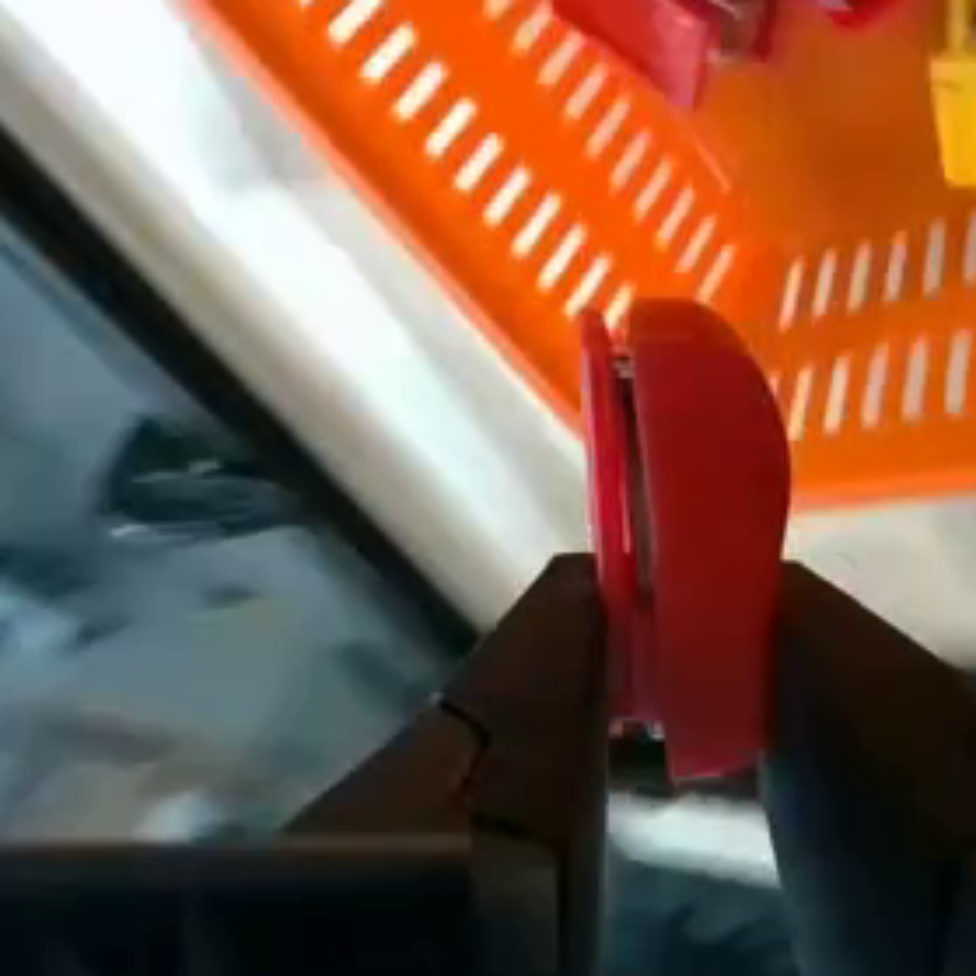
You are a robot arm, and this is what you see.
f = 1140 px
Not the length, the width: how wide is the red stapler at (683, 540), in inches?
Around 0.6 in
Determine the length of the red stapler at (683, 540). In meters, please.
Around 0.040 m
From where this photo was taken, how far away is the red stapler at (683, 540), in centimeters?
Around 8.9 cm
